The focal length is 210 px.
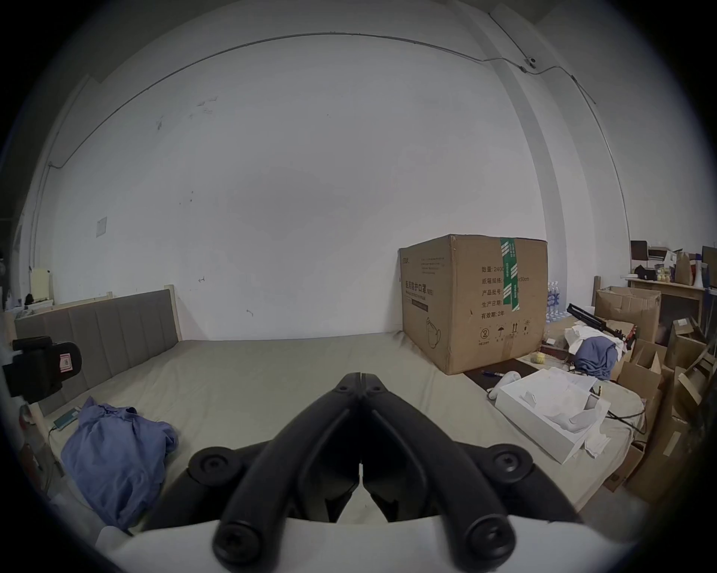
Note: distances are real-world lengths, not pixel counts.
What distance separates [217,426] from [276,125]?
5.296 feet

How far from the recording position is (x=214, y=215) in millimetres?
1093

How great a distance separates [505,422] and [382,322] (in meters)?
0.923

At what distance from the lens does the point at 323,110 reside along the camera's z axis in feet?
3.635

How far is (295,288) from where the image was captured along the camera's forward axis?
3.909 ft

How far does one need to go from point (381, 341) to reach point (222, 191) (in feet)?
4.335

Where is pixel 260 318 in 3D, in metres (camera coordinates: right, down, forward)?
(-0.582, 0.186, 1.178)

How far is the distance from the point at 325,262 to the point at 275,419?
2.887 ft

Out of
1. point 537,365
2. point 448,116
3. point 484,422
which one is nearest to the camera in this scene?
point 484,422

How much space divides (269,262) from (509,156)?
2007 mm

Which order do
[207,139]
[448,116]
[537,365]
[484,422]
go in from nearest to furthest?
[484,422], [537,365], [207,139], [448,116]

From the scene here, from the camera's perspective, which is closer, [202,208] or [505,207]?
[202,208]

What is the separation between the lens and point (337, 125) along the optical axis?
1.128 m

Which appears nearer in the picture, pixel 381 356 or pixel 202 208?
pixel 381 356

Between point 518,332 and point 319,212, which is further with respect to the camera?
point 319,212

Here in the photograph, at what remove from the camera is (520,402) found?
363 mm

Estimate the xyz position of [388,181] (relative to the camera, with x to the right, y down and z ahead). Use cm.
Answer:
(18.8, -64.8, 119.3)

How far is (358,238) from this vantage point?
1.209 metres

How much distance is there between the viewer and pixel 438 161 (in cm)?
120.8

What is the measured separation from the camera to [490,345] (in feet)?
2.229

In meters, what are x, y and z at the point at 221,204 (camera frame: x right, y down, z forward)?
(-0.857, -0.514, 1.094)

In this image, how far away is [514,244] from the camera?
2.155 ft

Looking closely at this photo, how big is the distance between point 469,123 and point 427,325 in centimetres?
159.6
